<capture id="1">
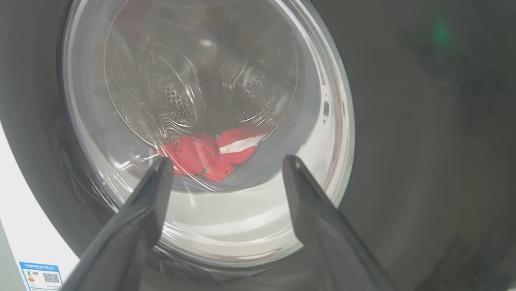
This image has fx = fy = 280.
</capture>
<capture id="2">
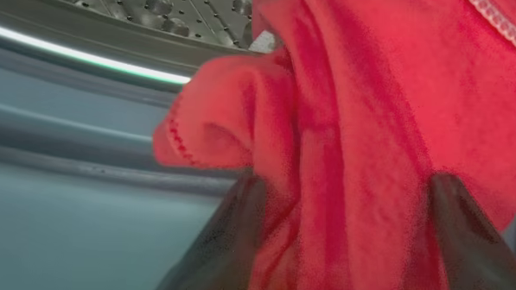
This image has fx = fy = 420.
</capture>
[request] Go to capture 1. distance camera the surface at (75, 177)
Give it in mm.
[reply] Along the camera's viewing axis, the surface at (75, 177) is 340 mm out.
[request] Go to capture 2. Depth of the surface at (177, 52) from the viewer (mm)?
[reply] The camera is separated from the surface at (177, 52) by 132 mm.
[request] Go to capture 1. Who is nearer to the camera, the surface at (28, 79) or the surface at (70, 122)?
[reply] From the camera's viewpoint, the closer of the surface at (28, 79) and the surface at (70, 122) is the surface at (28, 79).
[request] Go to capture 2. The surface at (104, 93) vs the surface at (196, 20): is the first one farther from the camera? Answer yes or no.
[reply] no
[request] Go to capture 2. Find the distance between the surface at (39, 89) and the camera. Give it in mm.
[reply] The surface at (39, 89) appears at a camera distance of 125 mm.
